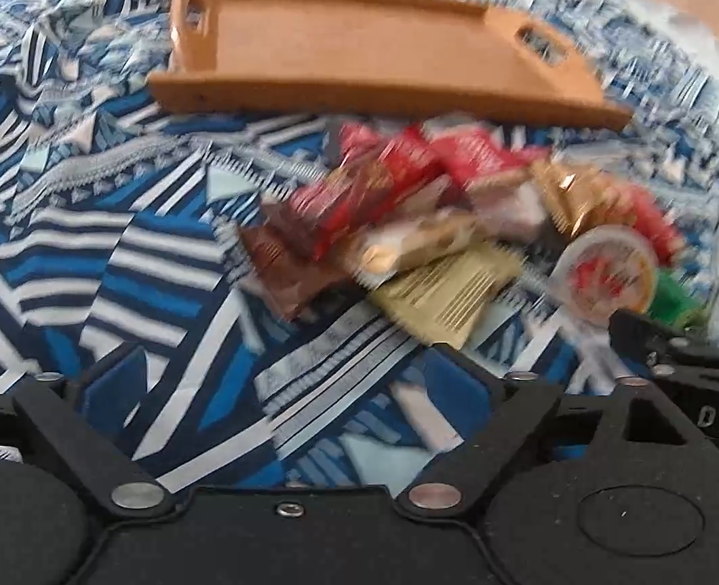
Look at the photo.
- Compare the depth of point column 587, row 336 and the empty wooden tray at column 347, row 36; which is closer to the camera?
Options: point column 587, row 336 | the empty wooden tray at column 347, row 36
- point column 587, row 336
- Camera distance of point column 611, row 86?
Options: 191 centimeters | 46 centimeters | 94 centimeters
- 46 centimeters
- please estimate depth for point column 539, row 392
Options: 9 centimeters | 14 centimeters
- 9 centimeters
